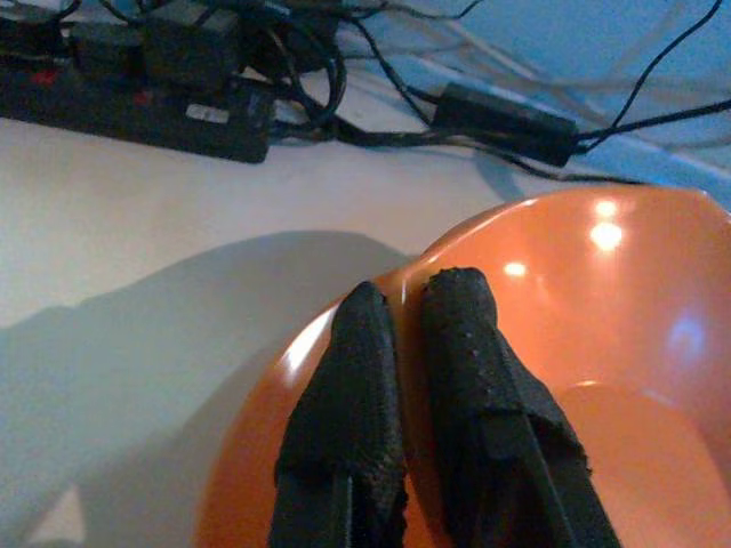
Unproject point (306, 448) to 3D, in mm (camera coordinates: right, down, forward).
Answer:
(-8, 23, 61)

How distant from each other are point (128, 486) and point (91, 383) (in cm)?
4.1

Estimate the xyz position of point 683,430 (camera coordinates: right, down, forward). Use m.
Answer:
(0.112, 0.056, 0.162)

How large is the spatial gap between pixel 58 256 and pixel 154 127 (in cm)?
11.7

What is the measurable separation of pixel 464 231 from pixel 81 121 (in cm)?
26.5

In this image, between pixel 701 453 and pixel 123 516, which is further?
pixel 701 453

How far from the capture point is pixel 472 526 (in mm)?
61

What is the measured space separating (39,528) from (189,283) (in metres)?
0.103

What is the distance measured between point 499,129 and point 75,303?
36.7cm

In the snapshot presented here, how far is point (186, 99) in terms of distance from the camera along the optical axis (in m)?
0.283

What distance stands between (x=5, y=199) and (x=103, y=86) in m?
0.097

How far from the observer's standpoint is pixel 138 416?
0.150 meters

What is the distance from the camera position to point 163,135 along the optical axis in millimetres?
284

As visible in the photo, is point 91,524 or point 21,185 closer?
point 91,524

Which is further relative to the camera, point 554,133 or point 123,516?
point 554,133

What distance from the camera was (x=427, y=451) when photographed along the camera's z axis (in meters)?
0.073

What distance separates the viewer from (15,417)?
0.461 ft

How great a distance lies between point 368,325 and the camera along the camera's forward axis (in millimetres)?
78

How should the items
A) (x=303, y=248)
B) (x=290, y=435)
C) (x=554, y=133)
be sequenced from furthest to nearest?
(x=554, y=133) > (x=303, y=248) > (x=290, y=435)

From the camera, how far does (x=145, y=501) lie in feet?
0.429

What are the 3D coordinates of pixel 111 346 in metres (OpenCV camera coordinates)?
(-0.094, 0.027, 0.168)

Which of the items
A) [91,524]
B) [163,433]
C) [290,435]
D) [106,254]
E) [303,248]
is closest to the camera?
[290,435]

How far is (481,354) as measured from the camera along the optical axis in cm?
6.9
